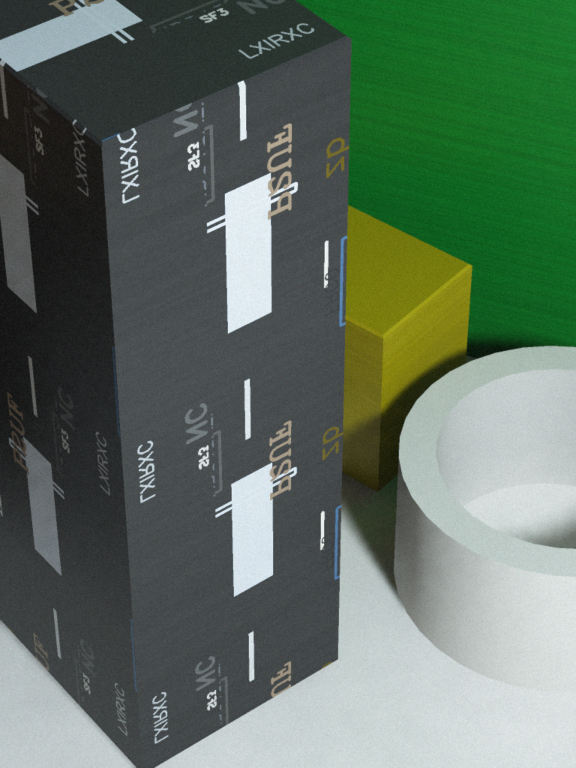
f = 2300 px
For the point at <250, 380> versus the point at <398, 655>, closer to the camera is the point at <250, 380>.
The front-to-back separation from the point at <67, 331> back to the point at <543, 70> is 5.4 in.
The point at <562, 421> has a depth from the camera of 27.9 in.
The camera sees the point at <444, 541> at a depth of 25.4 in.
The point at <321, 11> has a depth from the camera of 27.8 in.
